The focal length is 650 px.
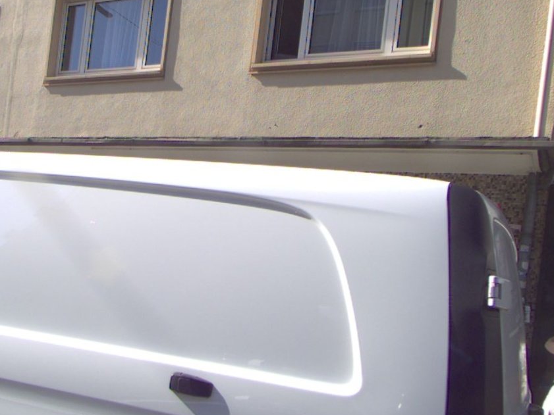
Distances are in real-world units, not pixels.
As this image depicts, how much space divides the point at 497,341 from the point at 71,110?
9346 mm

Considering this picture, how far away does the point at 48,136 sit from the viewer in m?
10.1

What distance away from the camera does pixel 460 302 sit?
1.57 meters

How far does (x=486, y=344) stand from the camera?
1376 mm

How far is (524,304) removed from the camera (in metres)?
1.56

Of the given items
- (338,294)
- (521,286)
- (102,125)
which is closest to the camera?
(521,286)

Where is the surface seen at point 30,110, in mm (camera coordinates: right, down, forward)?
(-4031, -1539, 10316)

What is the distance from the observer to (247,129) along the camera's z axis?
8.70m

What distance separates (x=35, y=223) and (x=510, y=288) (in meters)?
1.48

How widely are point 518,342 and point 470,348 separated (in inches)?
5.4

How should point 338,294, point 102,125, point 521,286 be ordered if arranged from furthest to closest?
point 102,125
point 338,294
point 521,286

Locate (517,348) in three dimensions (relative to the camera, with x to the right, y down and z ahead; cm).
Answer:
(54, 32, 155)

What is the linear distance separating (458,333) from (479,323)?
0.05 m

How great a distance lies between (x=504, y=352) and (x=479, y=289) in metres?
0.15

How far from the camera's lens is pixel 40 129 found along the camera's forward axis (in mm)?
10163

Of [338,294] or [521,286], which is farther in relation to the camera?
[338,294]

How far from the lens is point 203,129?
8.97m

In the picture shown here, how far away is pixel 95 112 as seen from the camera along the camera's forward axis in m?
9.79

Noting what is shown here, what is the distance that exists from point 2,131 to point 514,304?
1043 cm

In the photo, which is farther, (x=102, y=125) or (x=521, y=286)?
(x=102, y=125)

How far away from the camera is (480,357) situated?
1.53m

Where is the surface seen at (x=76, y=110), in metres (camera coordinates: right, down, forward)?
(-3.15, -1.45, 9.94)
